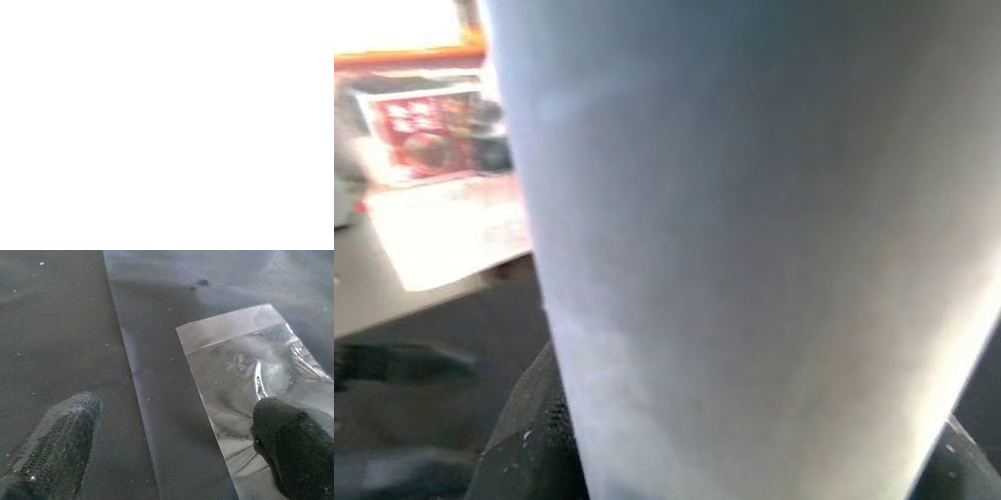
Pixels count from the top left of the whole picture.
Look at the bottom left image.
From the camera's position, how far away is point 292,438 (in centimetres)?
7.8

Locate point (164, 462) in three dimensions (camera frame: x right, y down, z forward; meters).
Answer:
(-0.001, 0.040, 0.118)

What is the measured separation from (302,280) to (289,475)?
0.177 m

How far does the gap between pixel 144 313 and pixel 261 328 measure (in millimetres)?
82

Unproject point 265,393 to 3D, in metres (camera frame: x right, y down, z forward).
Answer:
(0.051, 0.010, 0.131)

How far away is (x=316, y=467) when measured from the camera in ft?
0.228

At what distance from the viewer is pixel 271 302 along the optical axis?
0.603ft

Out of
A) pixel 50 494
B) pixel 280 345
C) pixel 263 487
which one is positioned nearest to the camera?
pixel 50 494

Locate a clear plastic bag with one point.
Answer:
(263, 375)

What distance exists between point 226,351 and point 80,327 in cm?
10.4

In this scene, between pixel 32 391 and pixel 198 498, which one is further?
pixel 32 391

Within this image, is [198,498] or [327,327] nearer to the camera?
[198,498]

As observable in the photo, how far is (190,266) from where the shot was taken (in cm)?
21.9

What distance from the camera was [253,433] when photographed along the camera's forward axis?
118 millimetres

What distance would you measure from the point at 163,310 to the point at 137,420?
0.089 metres

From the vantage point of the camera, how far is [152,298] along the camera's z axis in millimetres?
194

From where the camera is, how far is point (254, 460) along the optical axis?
110 millimetres

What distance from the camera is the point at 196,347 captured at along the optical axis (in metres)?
0.159
